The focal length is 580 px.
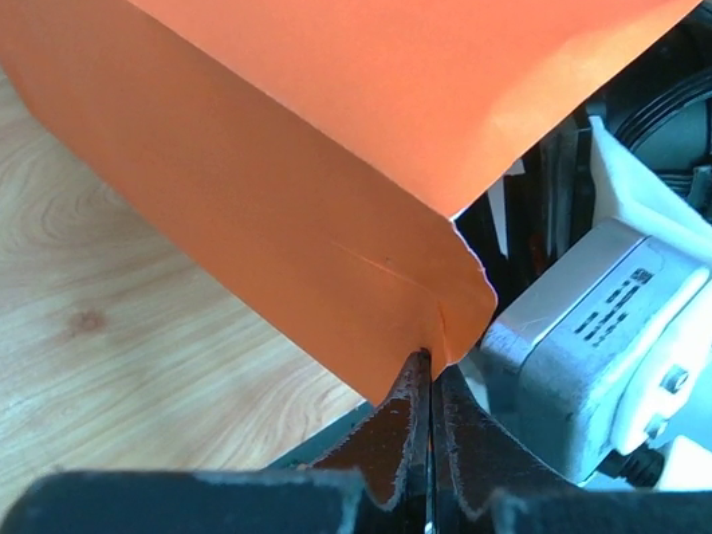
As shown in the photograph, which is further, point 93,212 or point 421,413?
point 93,212

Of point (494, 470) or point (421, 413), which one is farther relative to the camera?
point (421, 413)

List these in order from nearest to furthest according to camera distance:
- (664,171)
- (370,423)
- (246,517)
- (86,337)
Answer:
(246,517) → (370,423) → (664,171) → (86,337)

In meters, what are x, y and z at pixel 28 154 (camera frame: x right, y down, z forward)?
(-0.152, -0.052, 0.297)

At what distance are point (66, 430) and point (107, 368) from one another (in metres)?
0.034

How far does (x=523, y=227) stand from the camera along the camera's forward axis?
0.560ft

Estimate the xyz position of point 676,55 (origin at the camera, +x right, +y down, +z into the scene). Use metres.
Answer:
(0.088, -0.059, 0.152)

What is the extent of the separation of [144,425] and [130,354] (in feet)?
0.123

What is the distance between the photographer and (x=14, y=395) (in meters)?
0.289

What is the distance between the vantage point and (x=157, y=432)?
0.314m

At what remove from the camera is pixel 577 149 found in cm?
13.2

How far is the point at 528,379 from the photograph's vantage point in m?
0.100

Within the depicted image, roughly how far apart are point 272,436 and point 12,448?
0.123 m

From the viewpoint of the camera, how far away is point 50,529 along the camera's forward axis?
0.034 meters

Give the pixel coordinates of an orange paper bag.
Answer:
(302,128)

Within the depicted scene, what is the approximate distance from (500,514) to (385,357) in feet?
0.394

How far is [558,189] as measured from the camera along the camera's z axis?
14.0cm

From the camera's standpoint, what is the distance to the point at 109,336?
0.307 meters
